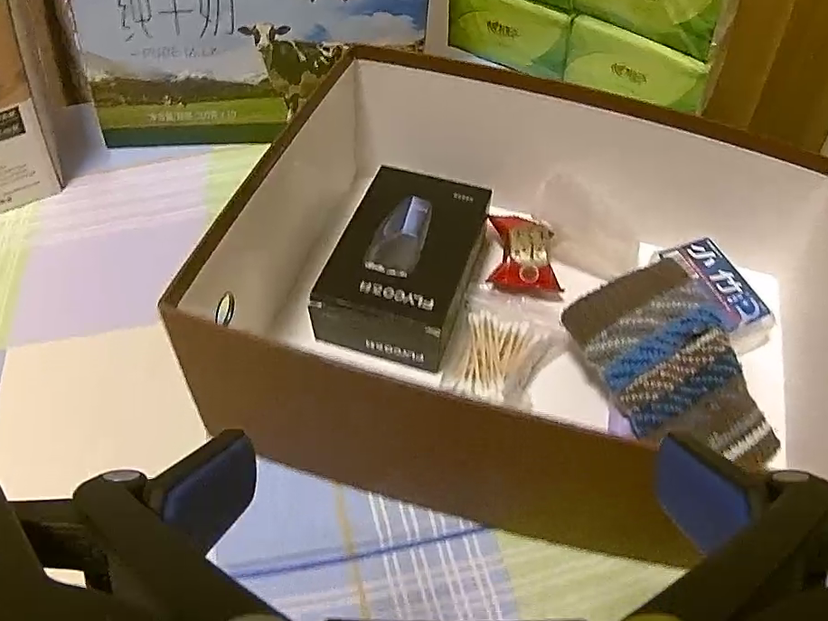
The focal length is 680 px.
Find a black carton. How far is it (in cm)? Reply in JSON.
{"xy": [391, 286], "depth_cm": 38.4}
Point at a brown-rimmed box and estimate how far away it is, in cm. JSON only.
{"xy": [331, 412], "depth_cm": 29.0}
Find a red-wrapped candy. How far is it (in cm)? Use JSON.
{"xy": [527, 241], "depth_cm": 44.0}
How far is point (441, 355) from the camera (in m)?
0.392
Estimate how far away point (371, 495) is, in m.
0.346
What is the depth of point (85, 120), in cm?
54.0
